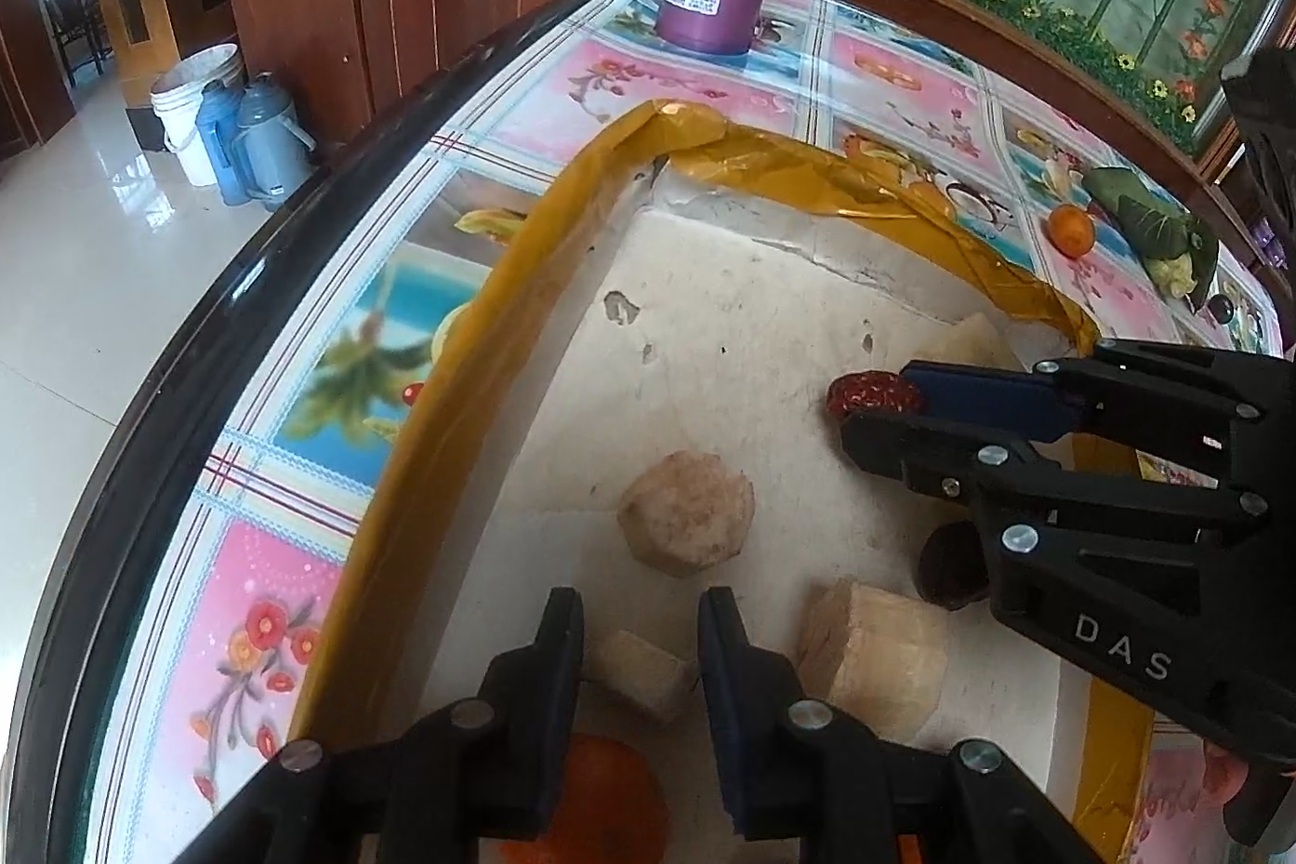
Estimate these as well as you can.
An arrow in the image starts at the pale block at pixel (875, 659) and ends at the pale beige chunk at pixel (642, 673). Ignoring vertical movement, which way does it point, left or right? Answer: left
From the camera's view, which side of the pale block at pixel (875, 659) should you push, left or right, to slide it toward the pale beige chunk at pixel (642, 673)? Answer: right
